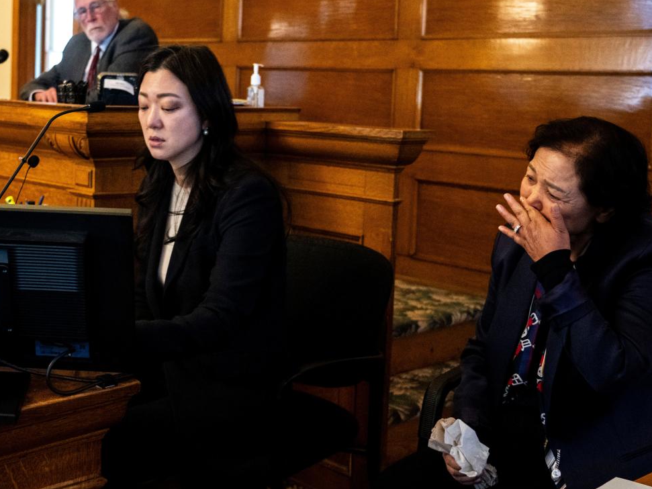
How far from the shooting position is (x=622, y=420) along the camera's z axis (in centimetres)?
174

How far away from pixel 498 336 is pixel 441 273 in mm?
2030

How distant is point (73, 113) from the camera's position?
2.55 metres

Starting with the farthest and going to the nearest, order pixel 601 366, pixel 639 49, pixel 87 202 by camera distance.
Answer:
pixel 639 49
pixel 87 202
pixel 601 366

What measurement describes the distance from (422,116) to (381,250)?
1.51 m

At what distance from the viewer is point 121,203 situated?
8.67 ft

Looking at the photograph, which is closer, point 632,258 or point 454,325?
point 632,258

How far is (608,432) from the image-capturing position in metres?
1.74

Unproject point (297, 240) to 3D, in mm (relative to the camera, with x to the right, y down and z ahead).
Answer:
(-75, -11, 2438)

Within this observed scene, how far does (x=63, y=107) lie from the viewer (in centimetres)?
263

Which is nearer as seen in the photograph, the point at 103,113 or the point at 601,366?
the point at 601,366

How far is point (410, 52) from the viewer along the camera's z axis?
400cm

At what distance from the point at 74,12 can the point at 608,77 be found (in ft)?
8.16

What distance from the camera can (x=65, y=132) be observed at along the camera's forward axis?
8.37 ft

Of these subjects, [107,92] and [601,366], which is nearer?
[601,366]

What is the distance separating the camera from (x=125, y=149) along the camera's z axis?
261cm

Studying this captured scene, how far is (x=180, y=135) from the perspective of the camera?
7.03ft

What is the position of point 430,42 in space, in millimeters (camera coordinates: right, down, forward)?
(436, -839, 3913)

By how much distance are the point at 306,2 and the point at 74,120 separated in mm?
2163

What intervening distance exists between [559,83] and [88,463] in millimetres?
2575

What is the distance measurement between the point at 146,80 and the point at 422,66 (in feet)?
6.55

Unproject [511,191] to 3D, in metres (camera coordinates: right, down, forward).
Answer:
(0.73, -0.21, 3.67)

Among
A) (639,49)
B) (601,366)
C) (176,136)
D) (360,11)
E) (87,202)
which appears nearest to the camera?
(601,366)
